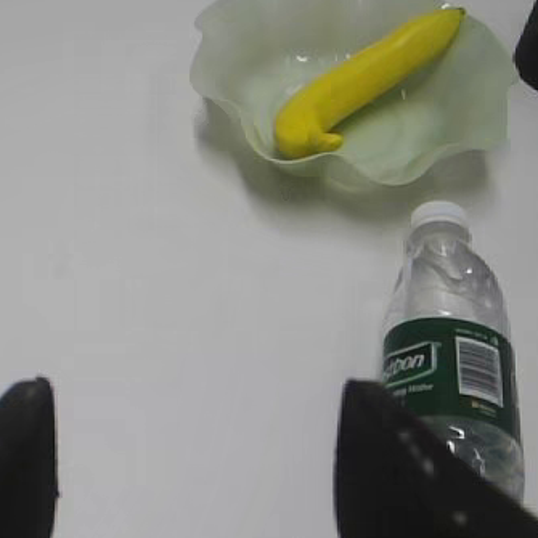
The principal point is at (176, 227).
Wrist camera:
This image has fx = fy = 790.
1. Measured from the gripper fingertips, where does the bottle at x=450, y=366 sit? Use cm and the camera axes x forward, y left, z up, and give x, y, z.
(21.5, -11.3, -2.4)
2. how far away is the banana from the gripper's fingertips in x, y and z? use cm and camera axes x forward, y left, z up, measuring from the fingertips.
(40.5, -13.3, 14.2)
